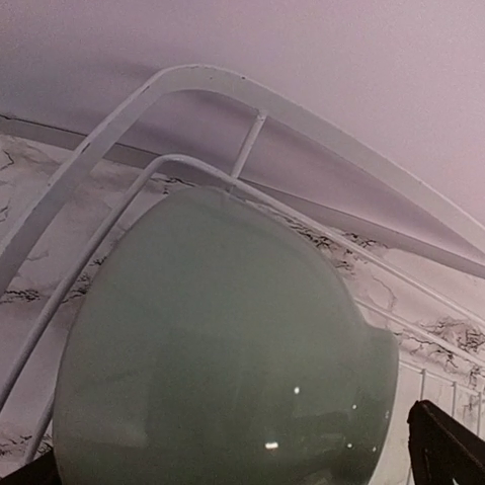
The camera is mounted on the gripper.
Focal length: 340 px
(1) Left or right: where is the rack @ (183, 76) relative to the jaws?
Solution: Left.
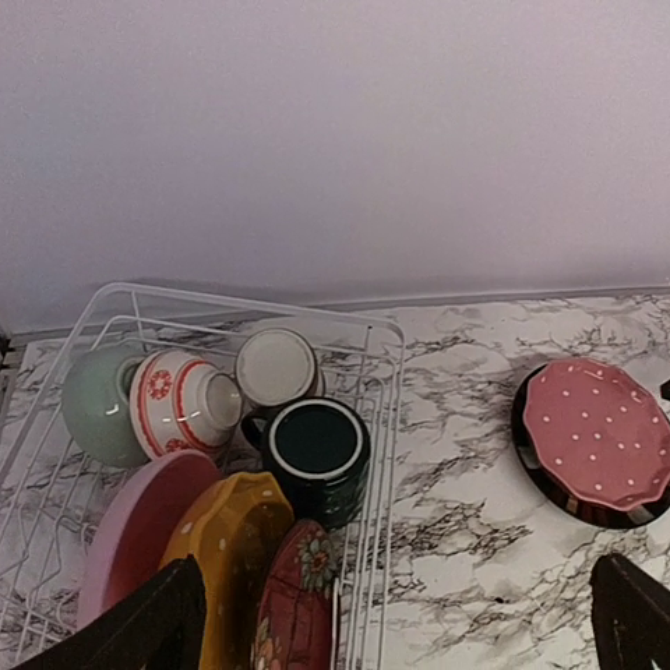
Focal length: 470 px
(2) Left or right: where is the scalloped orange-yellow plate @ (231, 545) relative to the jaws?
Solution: Left.
